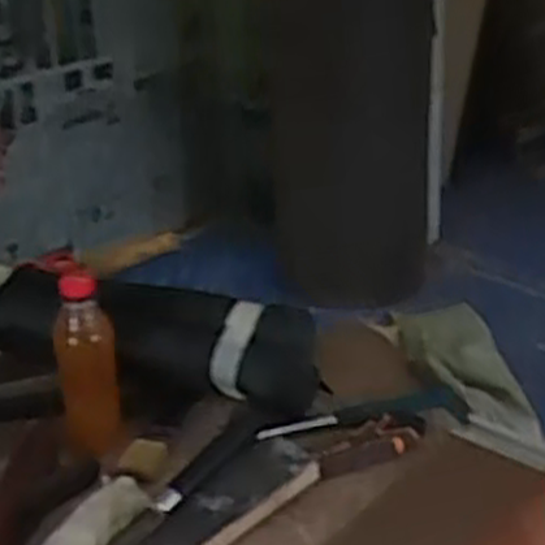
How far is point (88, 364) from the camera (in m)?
0.920
